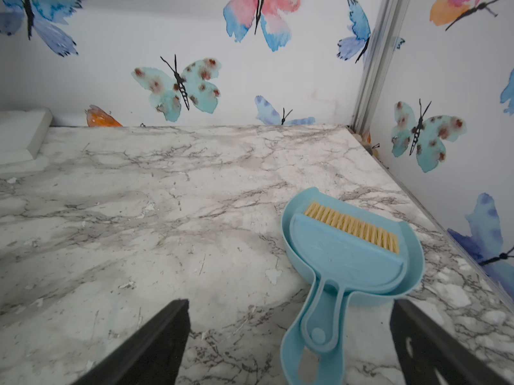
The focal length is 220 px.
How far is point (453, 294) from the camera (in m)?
0.204
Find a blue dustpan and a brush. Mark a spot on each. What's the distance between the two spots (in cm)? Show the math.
Blue dustpan: pixel (411, 266), depth: about 20.3 cm
Brush: pixel (350, 226), depth: about 23.5 cm
Gap across the image: about 5.6 cm
Depth gap = 23.5 - 20.3 = 3.2 cm
Straight-line distance = sqrt(gap across the image^2 + depth gap^2) = sqrt(5.6^2 + 3.2^2) = 6.4 cm
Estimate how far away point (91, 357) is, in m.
0.146
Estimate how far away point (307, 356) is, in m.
0.156
